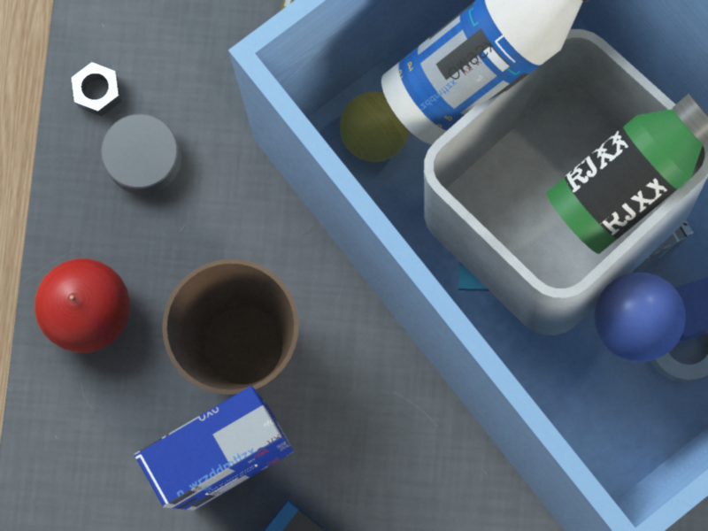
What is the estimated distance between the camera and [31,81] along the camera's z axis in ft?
6.256

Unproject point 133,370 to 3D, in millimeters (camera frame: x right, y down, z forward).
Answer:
(-160, 76, 1119)

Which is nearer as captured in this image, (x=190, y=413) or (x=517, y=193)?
(x=517, y=193)

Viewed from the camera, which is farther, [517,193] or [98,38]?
[98,38]

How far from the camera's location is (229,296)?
1090mm

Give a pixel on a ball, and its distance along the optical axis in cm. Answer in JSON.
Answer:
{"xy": [640, 317], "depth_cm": 94.9}

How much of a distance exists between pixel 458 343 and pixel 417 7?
28.9cm

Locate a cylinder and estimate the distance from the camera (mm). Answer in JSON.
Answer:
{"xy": [141, 154], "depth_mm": 1120}

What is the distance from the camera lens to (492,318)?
112.0cm

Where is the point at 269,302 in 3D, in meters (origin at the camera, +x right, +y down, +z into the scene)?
(-0.059, 0.026, 1.082)

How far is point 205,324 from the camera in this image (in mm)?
1108

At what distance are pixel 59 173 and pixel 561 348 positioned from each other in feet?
1.280

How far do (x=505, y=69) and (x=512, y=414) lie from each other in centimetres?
21.1

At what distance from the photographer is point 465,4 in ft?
3.804

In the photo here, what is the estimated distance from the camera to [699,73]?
1027mm

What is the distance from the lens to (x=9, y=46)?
75.38 inches

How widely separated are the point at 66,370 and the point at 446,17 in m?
0.383

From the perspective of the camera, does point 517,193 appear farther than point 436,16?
No

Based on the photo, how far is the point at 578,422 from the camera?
1.107 meters
